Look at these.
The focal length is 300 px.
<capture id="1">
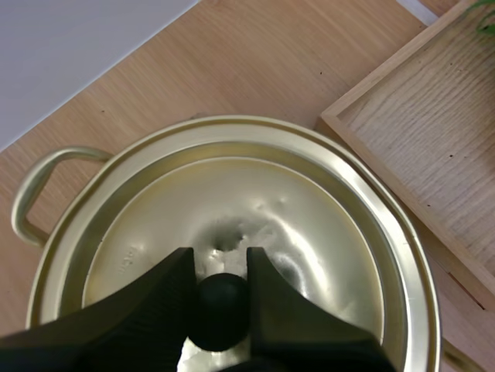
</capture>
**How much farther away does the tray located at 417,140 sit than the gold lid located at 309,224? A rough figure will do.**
7 cm.

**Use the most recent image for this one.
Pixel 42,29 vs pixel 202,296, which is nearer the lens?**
Pixel 202,296.

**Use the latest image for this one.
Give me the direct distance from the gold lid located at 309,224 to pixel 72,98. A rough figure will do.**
22 cm.

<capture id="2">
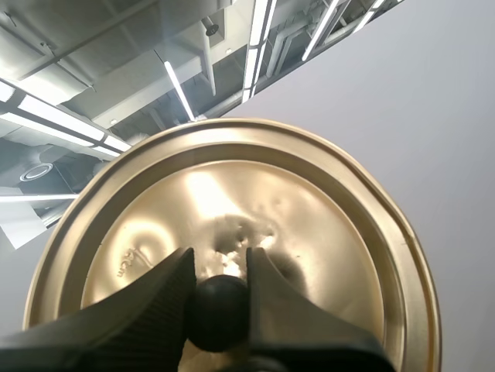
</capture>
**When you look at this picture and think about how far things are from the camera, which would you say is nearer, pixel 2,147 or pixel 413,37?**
Pixel 413,37.

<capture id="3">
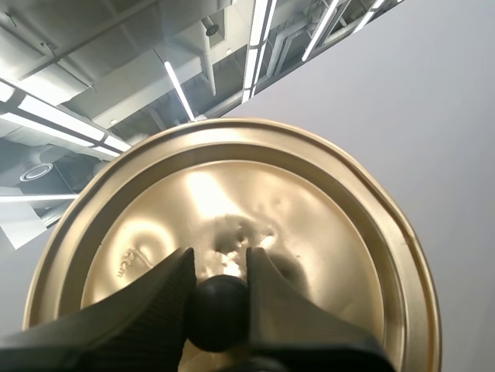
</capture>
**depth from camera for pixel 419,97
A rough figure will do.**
44 cm.

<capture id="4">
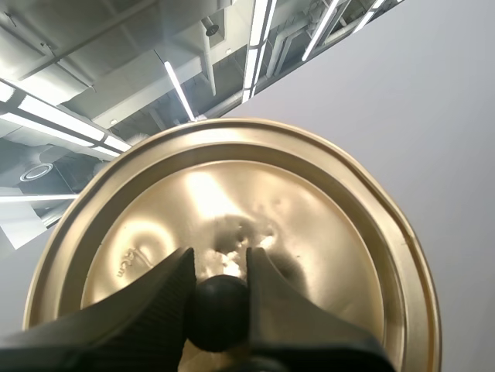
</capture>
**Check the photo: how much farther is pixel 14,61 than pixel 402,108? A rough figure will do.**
126 cm.

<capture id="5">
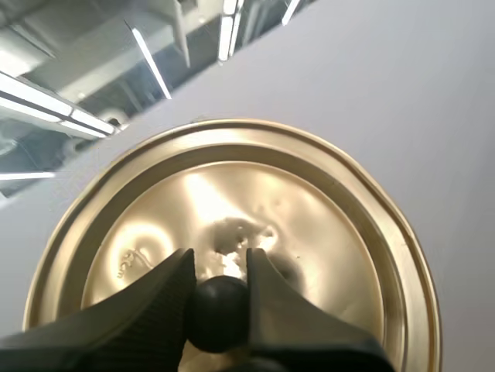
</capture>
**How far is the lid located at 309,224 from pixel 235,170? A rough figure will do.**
4 cm.

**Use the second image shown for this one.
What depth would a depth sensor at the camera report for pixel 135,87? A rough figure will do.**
239 cm.

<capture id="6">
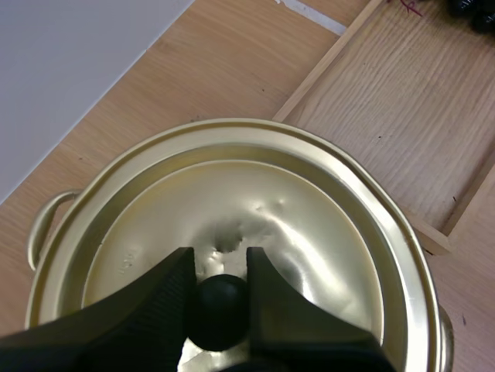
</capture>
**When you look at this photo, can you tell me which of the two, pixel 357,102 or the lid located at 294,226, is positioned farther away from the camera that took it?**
Pixel 357,102.

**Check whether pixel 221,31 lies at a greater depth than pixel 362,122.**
Yep.

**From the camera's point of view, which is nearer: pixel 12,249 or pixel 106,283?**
Pixel 106,283.

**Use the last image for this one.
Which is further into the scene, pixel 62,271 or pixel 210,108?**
Pixel 210,108.

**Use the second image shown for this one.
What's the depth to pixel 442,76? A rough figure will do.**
44 cm.

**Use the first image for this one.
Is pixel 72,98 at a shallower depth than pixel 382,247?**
Nope.

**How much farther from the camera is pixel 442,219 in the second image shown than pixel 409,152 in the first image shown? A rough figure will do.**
25 cm.

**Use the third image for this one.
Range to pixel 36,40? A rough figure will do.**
161 cm.

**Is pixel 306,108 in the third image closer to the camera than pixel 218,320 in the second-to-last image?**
Nope.

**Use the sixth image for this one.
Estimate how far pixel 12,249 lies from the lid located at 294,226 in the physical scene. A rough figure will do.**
24 cm.

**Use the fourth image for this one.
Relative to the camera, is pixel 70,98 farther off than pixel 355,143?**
Yep.

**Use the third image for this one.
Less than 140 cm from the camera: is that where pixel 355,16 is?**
Nope.

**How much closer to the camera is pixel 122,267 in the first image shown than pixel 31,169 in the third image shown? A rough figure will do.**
208 cm.

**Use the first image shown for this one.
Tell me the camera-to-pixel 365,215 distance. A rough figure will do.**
14 cm.

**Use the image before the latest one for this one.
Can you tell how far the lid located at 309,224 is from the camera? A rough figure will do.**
14 cm.

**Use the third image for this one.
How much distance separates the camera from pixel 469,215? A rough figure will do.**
46 cm.

